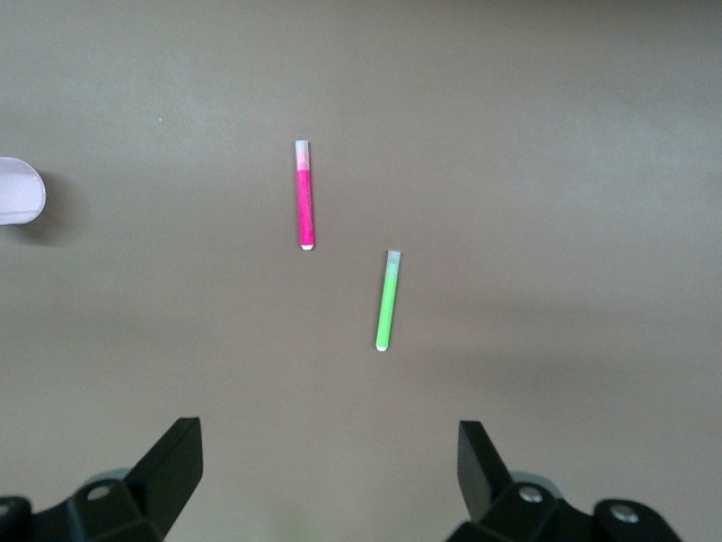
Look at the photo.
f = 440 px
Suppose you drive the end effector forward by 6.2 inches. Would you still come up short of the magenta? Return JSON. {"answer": true}
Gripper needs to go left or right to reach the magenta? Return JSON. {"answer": "left"}
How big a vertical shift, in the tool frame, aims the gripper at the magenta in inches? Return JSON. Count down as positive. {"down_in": -4.4}
